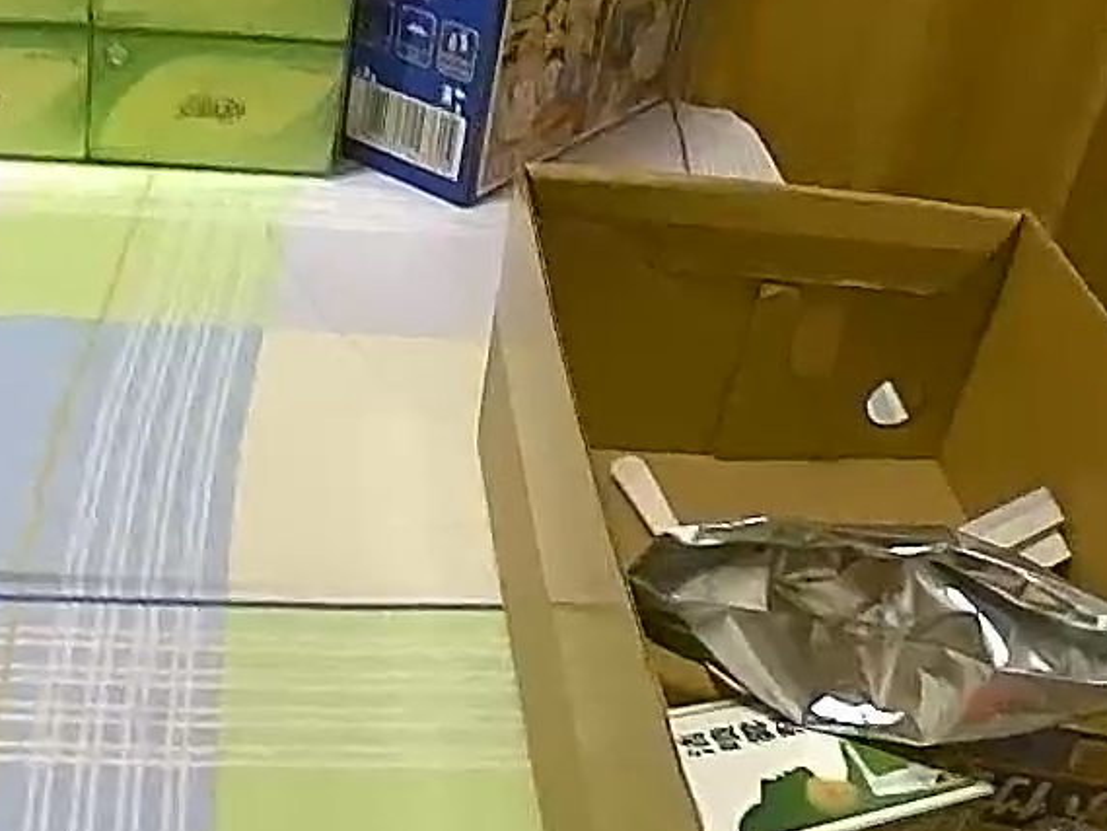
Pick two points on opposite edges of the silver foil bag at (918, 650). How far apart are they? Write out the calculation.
Physical size ~ 6.4 cm
Edge pixels: (911, 750), (927, 530)
Size in the image = sqrt((927 - 911)**2 + (750 - 530)**2) = 221 px
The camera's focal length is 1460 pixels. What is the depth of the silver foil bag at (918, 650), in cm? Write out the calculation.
Depth = focal length * physical size / size in the image = 1460 * 6.4 / 221 = 42.3 cm
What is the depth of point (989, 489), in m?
0.60
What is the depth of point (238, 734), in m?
0.45
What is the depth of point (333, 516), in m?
0.54
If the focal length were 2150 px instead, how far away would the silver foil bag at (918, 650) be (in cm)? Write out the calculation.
Depth = focal length * physical size / size in the image = 2150 * 6.4 / 221 = 62.3 cm
